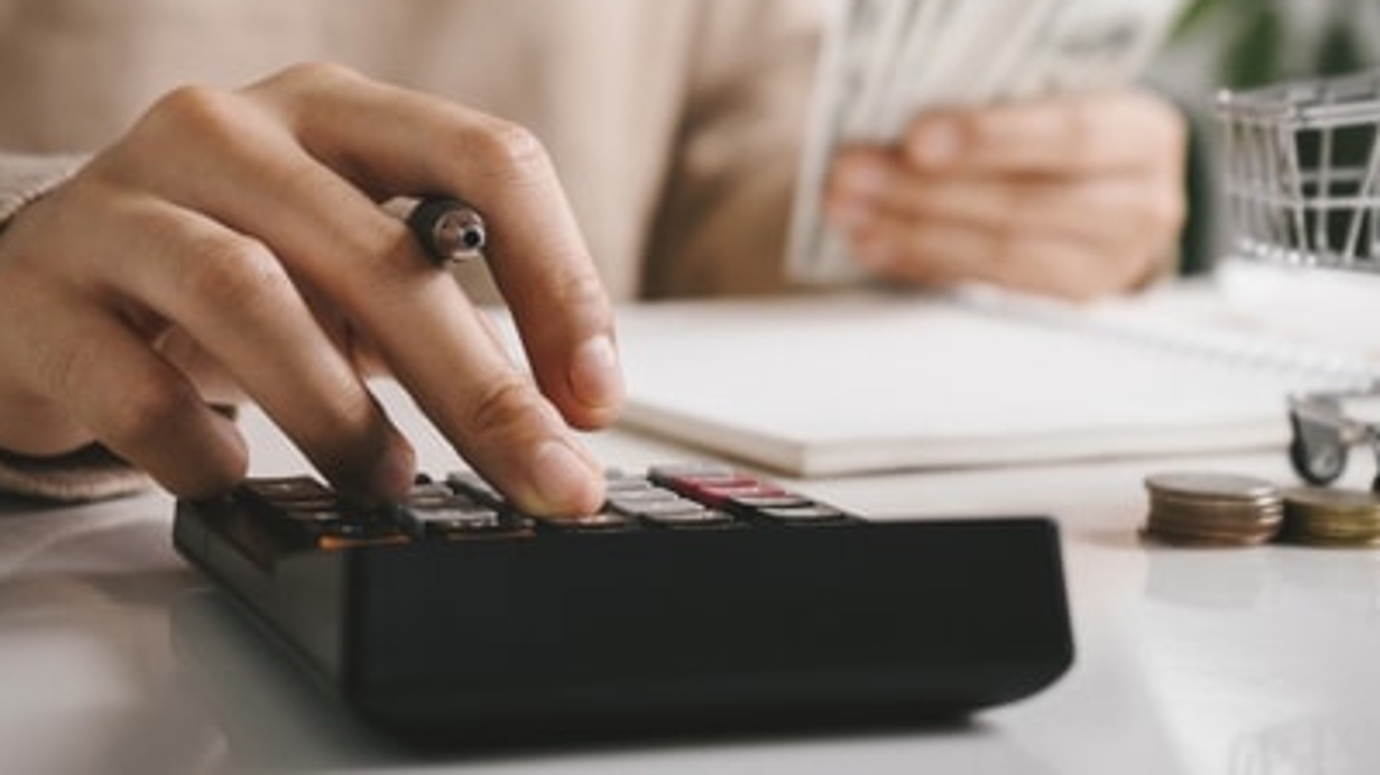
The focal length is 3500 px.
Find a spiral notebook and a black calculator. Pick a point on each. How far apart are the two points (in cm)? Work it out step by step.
Spiral notebook: pixel (959, 382), depth ≈ 93.3 cm
Black calculator: pixel (638, 607), depth ≈ 59.6 cm
Gap across the image ≈ 7.9 cm
Depth gap = 93.3 - 59.6 = 33.7 cm
Straight-line distance = √(gap across the image² + depth gap²) = √(7.9² + 33.7²) = 34.6 cm
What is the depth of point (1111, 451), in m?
0.851
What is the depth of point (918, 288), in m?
1.205
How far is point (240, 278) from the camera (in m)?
0.687
